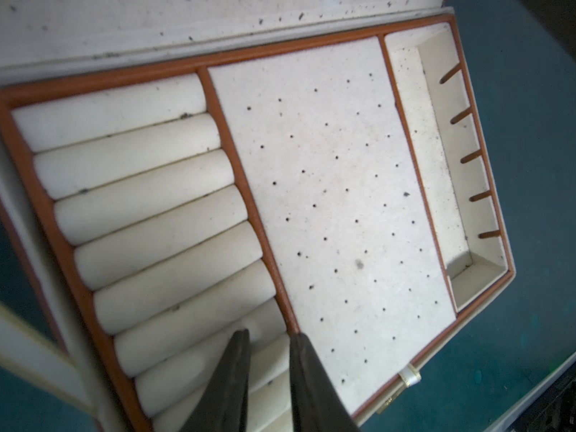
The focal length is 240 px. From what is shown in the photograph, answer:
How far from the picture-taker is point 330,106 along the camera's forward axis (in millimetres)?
108

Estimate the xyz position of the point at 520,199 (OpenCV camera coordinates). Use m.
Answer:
(0.262, -0.018, 0.292)

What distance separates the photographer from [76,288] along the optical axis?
0.068m

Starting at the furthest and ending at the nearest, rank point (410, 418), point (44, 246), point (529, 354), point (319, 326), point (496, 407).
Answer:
point (529, 354) > point (496, 407) > point (410, 418) > point (319, 326) > point (44, 246)

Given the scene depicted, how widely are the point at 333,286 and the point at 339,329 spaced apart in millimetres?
18

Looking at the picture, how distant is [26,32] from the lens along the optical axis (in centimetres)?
6.3

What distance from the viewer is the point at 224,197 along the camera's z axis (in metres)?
0.088

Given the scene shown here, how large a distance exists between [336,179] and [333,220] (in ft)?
0.055

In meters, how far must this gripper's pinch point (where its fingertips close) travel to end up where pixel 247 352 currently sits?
0.014

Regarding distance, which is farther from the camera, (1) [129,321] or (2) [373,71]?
(2) [373,71]

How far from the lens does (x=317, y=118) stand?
105mm

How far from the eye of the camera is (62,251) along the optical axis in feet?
0.217

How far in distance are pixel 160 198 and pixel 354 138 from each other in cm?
8.6

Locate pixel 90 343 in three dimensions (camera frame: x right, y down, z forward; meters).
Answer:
(-0.061, 0.037, 0.071)

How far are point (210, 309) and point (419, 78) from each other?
169 millimetres

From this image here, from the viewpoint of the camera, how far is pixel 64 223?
0.219 feet

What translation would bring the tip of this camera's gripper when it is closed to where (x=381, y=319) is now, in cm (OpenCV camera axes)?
(5.0, -0.2, 2.3)

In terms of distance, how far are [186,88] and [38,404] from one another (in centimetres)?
15.4

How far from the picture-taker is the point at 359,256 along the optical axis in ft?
0.374

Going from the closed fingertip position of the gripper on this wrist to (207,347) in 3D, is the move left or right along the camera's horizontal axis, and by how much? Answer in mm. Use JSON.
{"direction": "left", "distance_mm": 21}

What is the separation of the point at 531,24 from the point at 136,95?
45.4 cm

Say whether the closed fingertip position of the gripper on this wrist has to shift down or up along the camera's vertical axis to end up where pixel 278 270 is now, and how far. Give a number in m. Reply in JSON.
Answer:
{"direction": "up", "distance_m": 0.028}

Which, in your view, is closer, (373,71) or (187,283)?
(187,283)

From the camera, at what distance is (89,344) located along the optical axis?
0.071 m

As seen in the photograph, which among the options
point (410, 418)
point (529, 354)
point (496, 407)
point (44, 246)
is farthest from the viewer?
point (529, 354)

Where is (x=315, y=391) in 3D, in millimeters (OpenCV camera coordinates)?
(7, 43, 66)

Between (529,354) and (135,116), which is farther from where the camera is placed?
(529,354)
